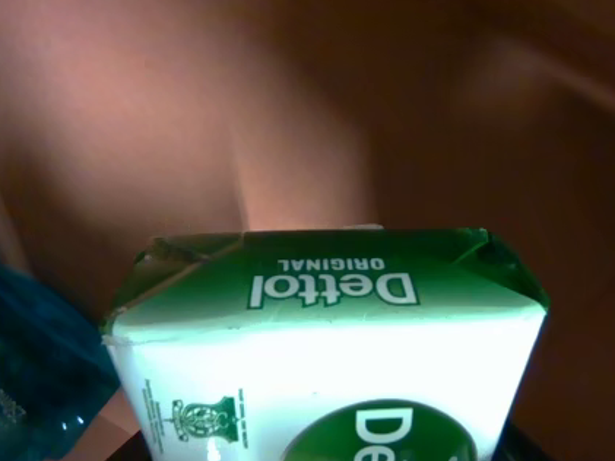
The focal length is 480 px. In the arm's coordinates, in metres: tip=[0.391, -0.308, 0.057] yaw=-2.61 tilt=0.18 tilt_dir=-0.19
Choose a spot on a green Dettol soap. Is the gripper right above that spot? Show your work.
Green Dettol soap: pixel (320, 349)
Spot straight below the gripper: (355, 290)
Error right in the image ≈ 0.003 m
Error up in the image ≈ 0.033 m (as if seen from straight overhead; perspective puts the point's pixel below the landing spot)
Image right, in the arm's axes = (cos(yaw), sin(yaw)) = (cos(-2.61), sin(-2.61)) = (-0.862, -0.507)
Image up, in the arm's axes = (-sin(yaw), cos(yaw)) = (0.507, -0.862)
Move = error right · image right + error up · image up = 0.003 · (-0.862, -0.507) + 0.033 · (0.507, -0.862) = (0.014, -0.030) m
Target = tip + move = (0.391, -0.308) + (0.014, -0.030) = (0.405, -0.338) m
Distance to move = √(0.014² + (-0.030)²) = 0.033 m
Lined up (within 0.02 m)? 0.033 ≥ 0.02, so no
